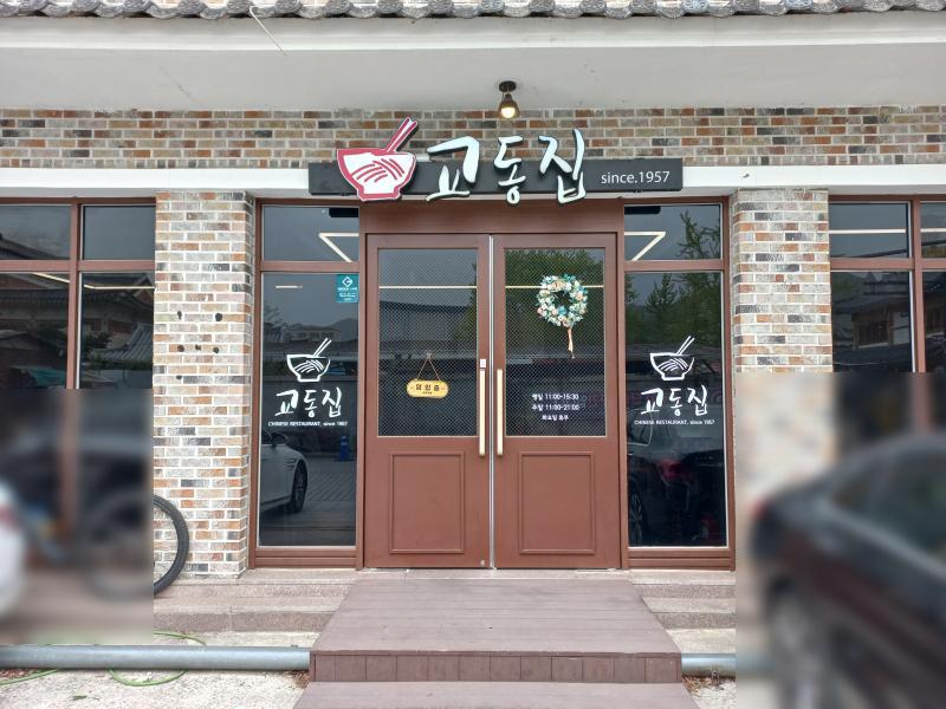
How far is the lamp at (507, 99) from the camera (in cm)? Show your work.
Opposite edges: (505, 80), (509, 119)
Physical size ≈ 24.3 cm
Apparent size = √((509 - 505)² + (119 - 80)²) = 39 px
Focal length ≈ 680 px
Depth = focal length · physical size / apparent size = 680 · 24.3 / 39 = 423.7 cm
